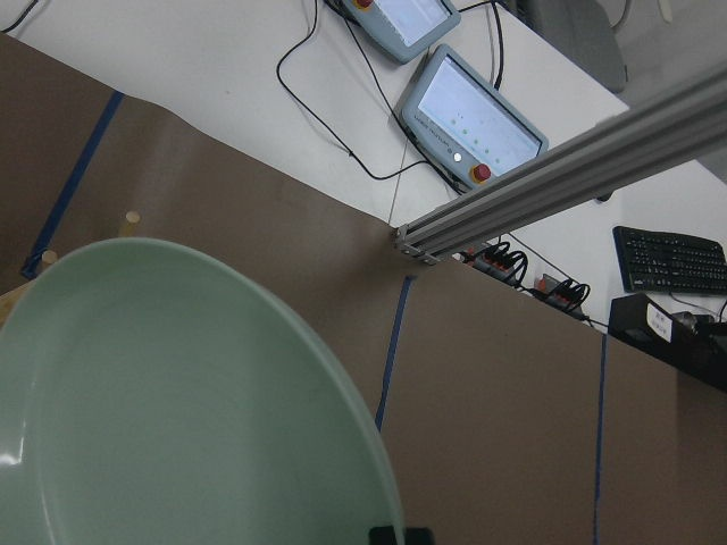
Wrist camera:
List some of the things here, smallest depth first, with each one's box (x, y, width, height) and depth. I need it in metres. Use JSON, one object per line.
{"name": "aluminum profile beam", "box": [396, 64, 331, 201], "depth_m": 0.390}
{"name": "blue tape strip", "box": [375, 276, 41, 155], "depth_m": 0.698}
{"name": "black box", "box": [609, 293, 118, 99], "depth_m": 1.015}
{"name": "black keyboard", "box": [613, 226, 114, 69], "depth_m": 1.161}

